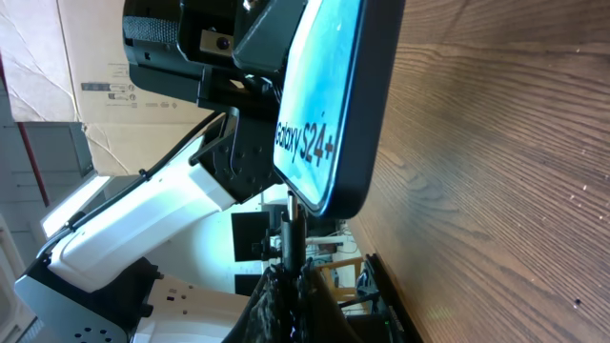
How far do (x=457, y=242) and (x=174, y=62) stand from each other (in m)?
0.317

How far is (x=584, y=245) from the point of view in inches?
7.74

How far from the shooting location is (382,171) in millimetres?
532

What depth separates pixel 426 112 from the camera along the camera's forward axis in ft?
1.260

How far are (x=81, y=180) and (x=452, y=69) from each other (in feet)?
14.165

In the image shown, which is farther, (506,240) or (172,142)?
(172,142)

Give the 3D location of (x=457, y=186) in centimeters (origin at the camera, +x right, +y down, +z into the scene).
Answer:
(16.4, 1.7, 32.7)

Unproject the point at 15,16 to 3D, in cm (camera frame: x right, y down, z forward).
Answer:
(-67.4, -36.1, 72.3)

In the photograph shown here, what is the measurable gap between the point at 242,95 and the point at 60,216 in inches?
138.63

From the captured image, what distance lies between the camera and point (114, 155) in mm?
871

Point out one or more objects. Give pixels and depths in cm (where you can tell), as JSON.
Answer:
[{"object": "brown cardboard box", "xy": [57, 66], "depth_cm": 76.9}, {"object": "thin black charger cable", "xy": [293, 218]}]

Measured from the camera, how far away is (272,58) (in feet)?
0.418

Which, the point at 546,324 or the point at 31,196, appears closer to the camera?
the point at 546,324

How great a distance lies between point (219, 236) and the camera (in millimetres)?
3562

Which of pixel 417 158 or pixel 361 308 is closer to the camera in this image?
pixel 417 158

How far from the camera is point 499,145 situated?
0.869ft

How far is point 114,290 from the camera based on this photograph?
0.336m

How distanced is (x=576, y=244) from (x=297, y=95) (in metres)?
0.224
